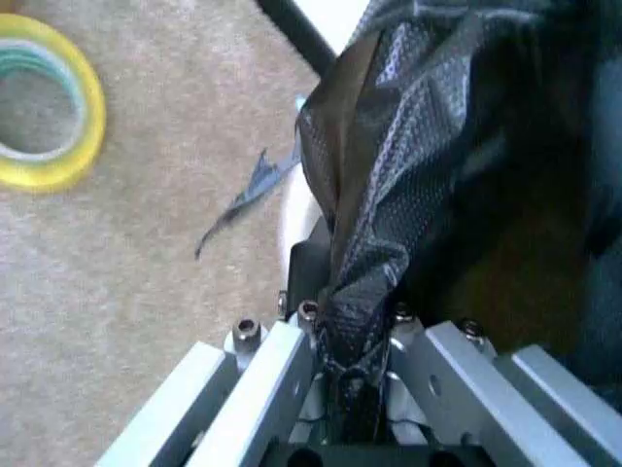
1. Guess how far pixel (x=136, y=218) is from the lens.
roughly 15.1 in
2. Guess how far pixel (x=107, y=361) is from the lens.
roughly 14.0 in
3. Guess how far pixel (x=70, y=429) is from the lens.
roughly 13.0 in
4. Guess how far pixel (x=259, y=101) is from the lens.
roughly 19.1 in
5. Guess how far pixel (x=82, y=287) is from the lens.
roughly 13.7 in
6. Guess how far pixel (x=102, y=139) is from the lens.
roughly 14.5 in
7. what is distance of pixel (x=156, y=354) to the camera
roughly 15.0 in
